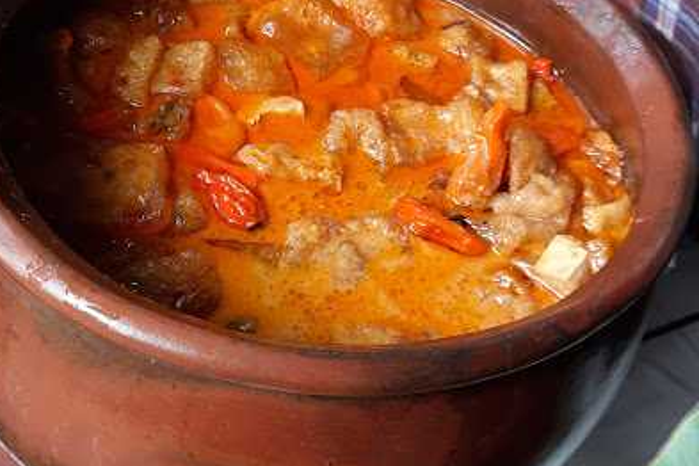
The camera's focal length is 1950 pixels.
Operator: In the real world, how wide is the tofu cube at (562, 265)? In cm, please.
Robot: 2.2
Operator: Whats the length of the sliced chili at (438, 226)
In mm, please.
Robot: 40
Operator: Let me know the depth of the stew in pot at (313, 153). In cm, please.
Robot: 79.1
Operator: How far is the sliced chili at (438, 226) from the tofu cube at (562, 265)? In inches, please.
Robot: 2.0
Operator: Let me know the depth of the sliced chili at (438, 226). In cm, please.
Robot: 76.9
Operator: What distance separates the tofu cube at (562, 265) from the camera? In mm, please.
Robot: 755
